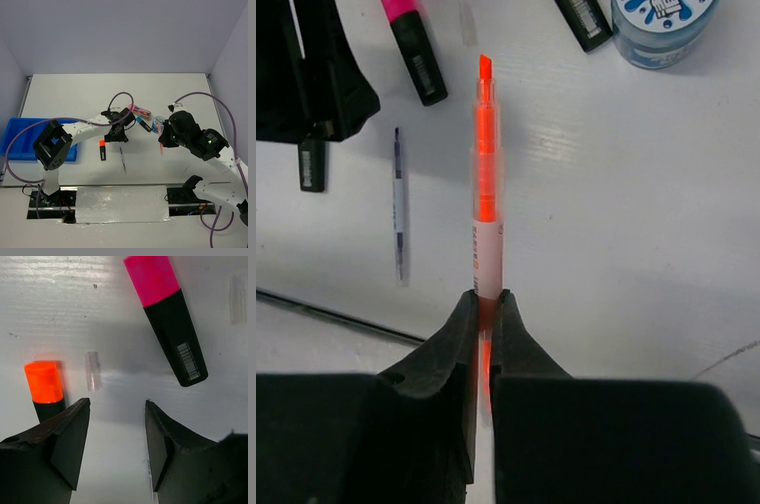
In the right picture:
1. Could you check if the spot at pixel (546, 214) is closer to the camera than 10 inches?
No.
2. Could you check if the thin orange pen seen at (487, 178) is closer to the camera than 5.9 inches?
Yes.
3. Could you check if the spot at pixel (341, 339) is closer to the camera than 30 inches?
Yes.
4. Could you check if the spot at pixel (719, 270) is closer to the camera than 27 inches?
Yes.
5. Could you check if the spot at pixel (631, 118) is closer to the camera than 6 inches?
No.
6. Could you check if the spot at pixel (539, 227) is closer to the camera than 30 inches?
Yes.
